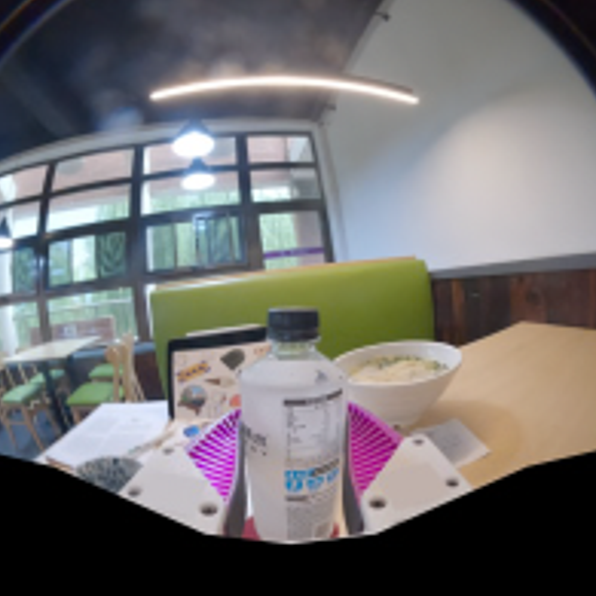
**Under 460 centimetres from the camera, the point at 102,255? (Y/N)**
Y

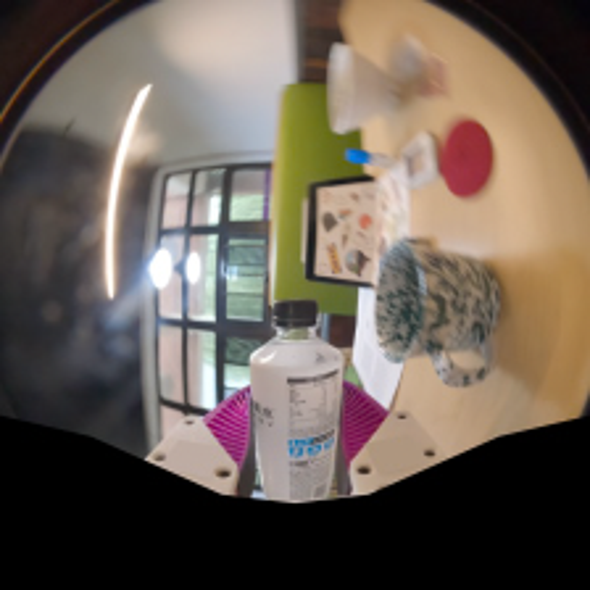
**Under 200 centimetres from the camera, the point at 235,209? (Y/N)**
N

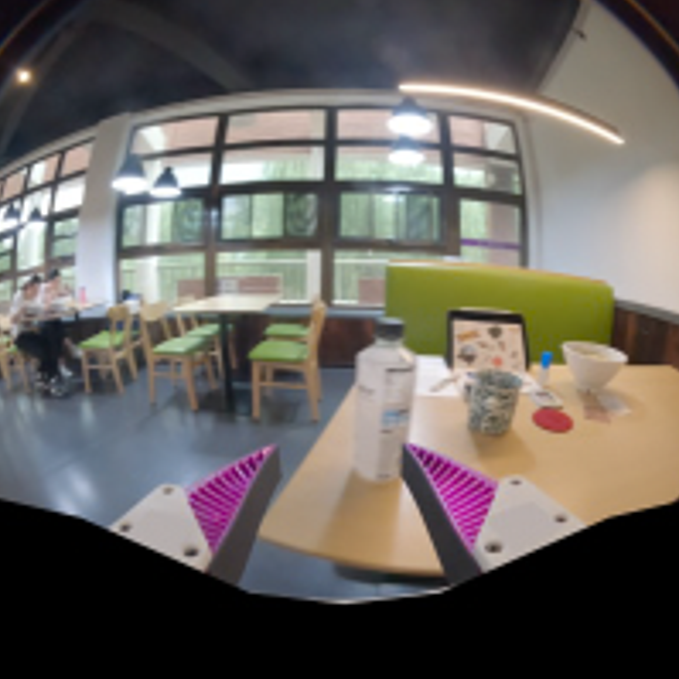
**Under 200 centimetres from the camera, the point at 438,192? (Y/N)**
N

